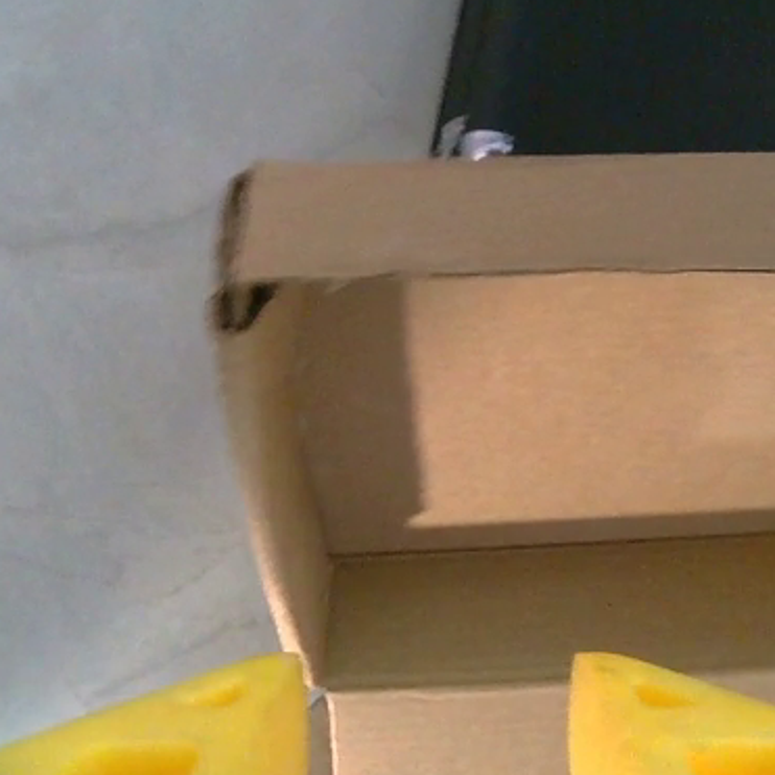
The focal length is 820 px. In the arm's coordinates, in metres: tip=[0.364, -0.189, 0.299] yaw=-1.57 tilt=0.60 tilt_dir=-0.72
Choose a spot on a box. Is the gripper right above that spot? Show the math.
Box: pixel (717, 416)
Going straight down, the gripper lands at: (266, 548)
Offset right in the picture ≈ 0.113 m
Offset up in the picture ≈ 0.025 m
Picture right, in the arm's axes = (cos(yaw), sin(yaw)) = (cos(-1.57), sin(-1.57)) = (0.001, -1.000)
Picture up, in the arm's axes = (-sin(yaw), cos(yaw)) = (1.000, 0.001)
Move = offset right * picture right + offset up * picture up = 0.113 * (0.001, -1.000) + 0.025 * (1.000, 0.001) = (0.025, -0.113) m
Goal = tip + move = (0.364, -0.189) + (0.025, -0.113) = (0.389, -0.302) m
Distance to move = sqrt(0.025^2 + (-0.113)^2) = 0.116 m
Lined up (within 0.02 m)? 0.116 >= 0.02, so no
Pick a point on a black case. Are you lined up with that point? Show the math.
Black case: pixel (669, 17)
Going straight down, the gripper lands at: (266, 548)
Offset right in the picture ≈ 0.200 m
Offset up in the picture ≈ 0.190 m
Picture right, in the arm's axes = (cos(yaw), sin(yaw)) = (cos(-1.57), sin(-1.57)) = (0.001, -1.000)
Picture up, in the arm's axes = (-sin(yaw), cos(yaw)) = (1.000, 0.001)
Move = offset right * picture right + offset up * picture up = 0.200 * (0.001, -1.000) + 0.190 * (1.000, 0.001) = (0.190, -0.200) m
Goal = tip + move = (0.364, -0.189) + (0.190, -0.200) = (0.554, -0.389) m
Distance to move = sqrt(0.190^2 + (-0.200)^2) = 0.276 m
Lined up (within 0.02 m)? 0.276 >= 0.02, so no
